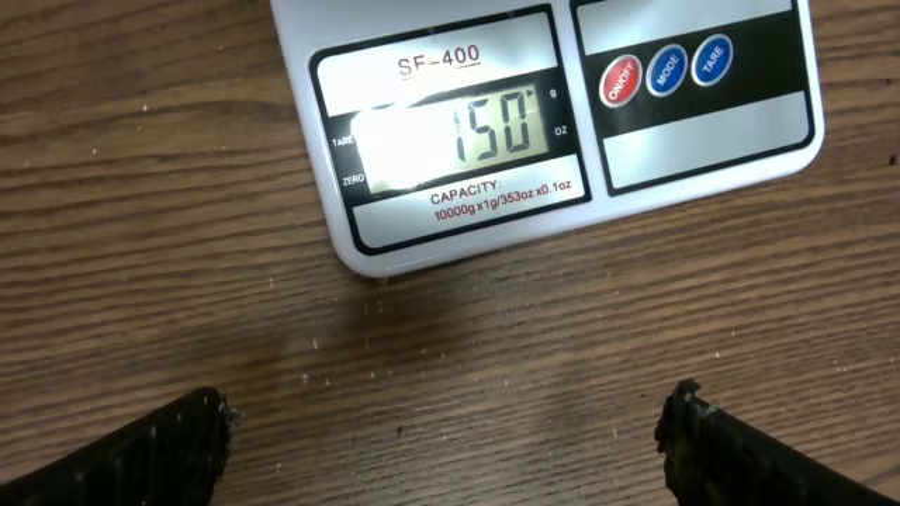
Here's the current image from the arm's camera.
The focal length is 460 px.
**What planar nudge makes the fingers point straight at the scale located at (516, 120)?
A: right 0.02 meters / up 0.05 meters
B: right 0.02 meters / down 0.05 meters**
A

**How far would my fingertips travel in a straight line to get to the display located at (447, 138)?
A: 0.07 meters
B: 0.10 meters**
A

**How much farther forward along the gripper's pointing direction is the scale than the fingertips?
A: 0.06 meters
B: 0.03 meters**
A

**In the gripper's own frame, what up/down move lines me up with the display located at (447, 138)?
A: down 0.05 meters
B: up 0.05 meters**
B

